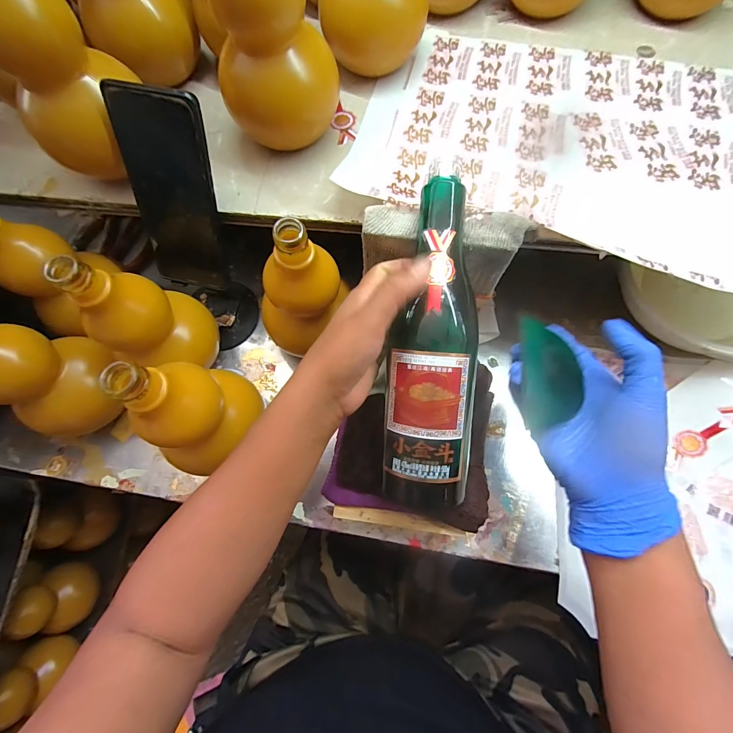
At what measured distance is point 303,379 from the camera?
0.242m

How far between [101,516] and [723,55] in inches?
40.37

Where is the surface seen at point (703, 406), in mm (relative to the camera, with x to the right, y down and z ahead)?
(344, 41, 359)

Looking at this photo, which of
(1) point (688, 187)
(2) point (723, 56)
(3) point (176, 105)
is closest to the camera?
(3) point (176, 105)

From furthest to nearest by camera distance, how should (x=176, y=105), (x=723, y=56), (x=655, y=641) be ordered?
(x=723, y=56), (x=176, y=105), (x=655, y=641)

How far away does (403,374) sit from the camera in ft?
0.866

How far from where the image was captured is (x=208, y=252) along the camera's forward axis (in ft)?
1.122

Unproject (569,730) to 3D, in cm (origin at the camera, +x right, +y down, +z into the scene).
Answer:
(21.0, 37.7, 36.4)

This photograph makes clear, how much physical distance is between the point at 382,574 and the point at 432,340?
0.338 m

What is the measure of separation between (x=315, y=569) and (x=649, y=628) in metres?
0.334

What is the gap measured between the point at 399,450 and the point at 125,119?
13.00 inches

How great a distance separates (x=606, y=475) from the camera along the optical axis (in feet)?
0.768

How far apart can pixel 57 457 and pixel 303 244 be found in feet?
1.196

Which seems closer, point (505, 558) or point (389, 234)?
point (389, 234)

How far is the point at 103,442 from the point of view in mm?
393

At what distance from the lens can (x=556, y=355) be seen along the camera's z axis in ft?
0.915

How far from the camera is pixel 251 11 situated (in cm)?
24.9

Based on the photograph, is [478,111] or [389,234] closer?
[389,234]

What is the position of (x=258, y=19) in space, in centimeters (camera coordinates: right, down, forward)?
(-7.8, -25.1, 25.4)

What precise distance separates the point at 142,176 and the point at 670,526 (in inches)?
18.19

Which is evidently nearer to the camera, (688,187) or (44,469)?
(688,187)

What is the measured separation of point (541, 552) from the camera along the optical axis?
340 millimetres

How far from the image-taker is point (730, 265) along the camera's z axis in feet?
0.938
